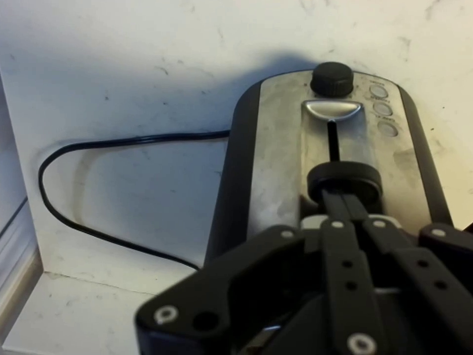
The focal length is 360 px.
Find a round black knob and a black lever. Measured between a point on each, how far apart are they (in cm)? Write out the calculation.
Round black knob: pixel (333, 79), depth ≈ 23.5 cm
Black lever: pixel (344, 173), depth ≈ 17.2 cm
Gap in the image plane ≈ 6.2 cm
Depth gap = 23.5 - 17.2 = 6.3 cm
Total distance = √(gap in the image plane² + depth gap²) = √(6.2² + 6.3²) = 8.8 cm
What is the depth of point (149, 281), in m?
0.549
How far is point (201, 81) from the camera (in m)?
0.298
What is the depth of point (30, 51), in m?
0.288
